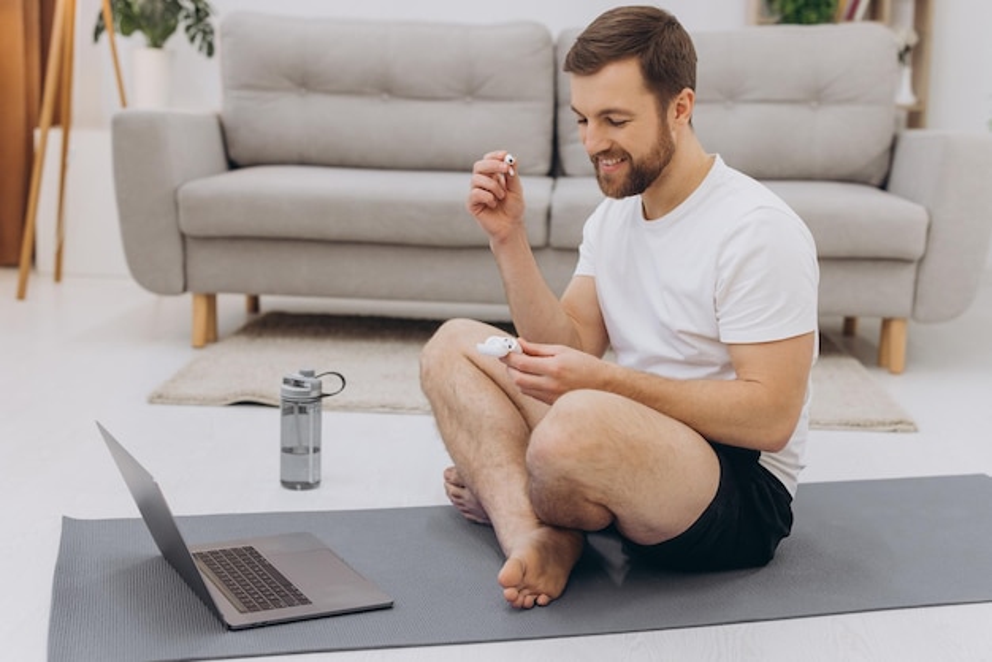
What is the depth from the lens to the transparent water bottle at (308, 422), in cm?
232.4
